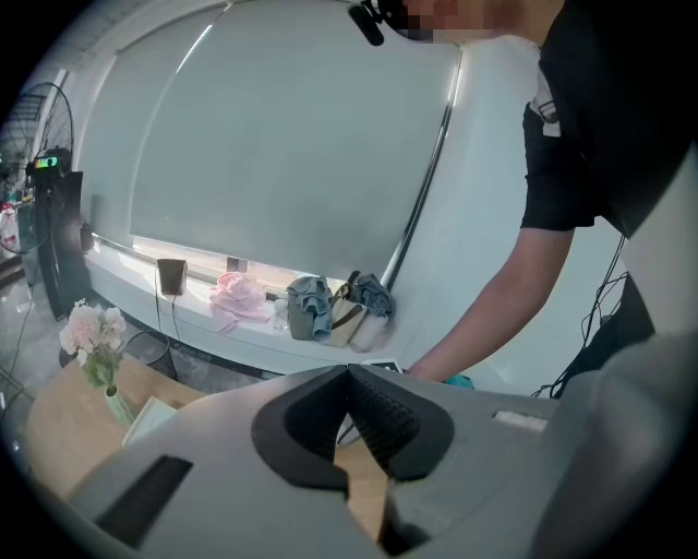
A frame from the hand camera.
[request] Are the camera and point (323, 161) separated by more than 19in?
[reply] Yes.
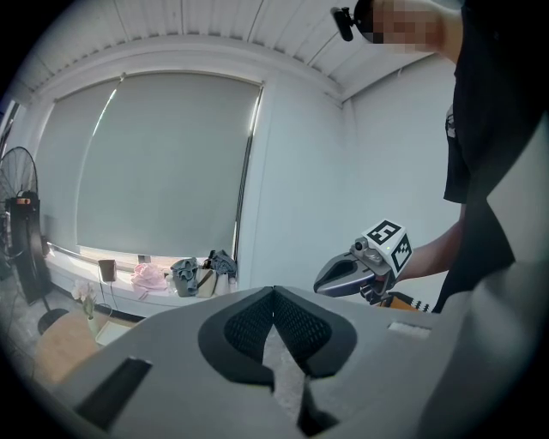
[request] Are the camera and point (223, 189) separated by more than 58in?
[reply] No.
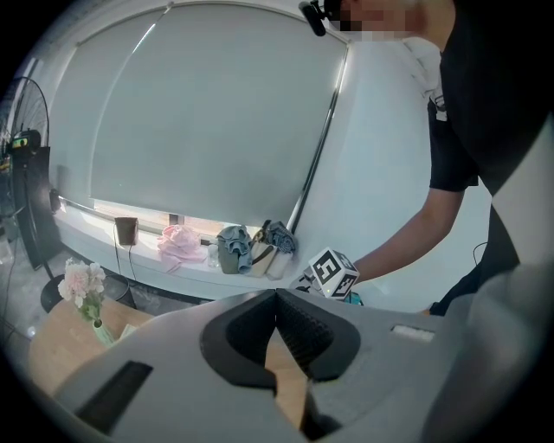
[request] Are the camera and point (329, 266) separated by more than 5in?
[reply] Yes.
